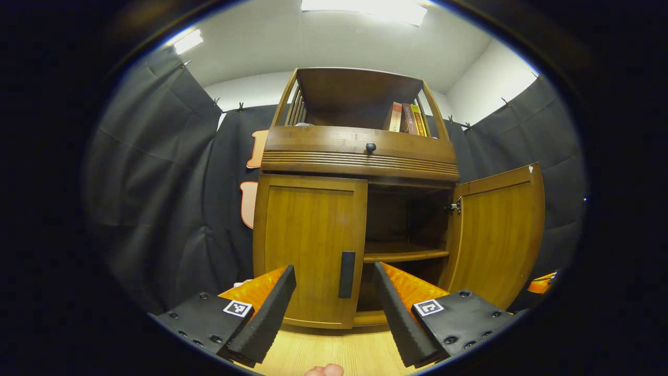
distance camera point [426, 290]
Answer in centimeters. 8.3 cm
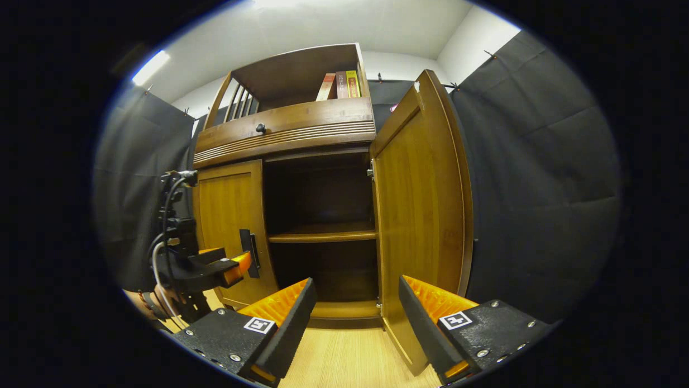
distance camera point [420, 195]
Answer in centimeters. 17.3 cm
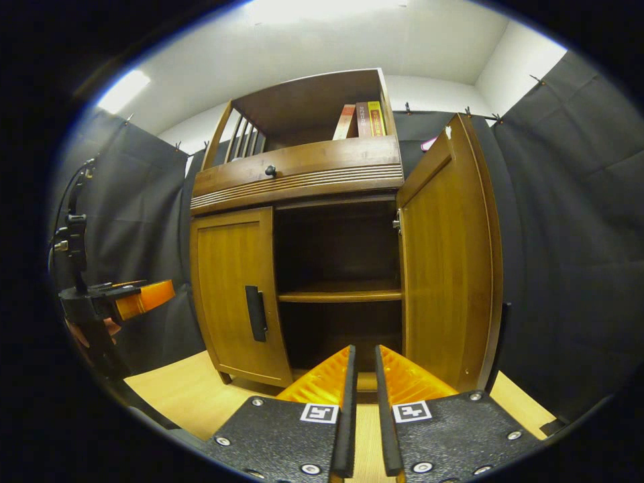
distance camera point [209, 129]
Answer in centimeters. 135.3 cm
